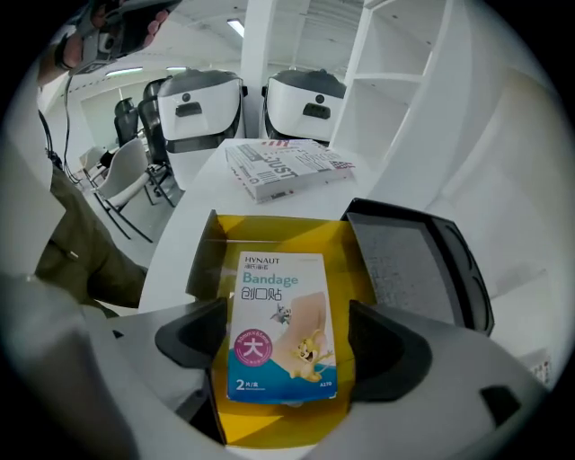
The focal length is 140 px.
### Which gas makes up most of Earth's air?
Nitrogen

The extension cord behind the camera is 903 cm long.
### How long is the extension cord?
903 cm

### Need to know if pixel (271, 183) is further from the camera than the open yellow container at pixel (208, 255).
Yes.

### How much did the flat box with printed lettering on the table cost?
I can't tell its price from the photo.

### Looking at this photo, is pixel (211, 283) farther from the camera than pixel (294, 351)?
Yes.

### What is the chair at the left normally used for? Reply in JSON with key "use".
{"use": "sitting"}

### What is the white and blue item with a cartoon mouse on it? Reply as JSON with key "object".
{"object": "box of bandages"}

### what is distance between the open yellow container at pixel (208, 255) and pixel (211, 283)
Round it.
3 centimetres.

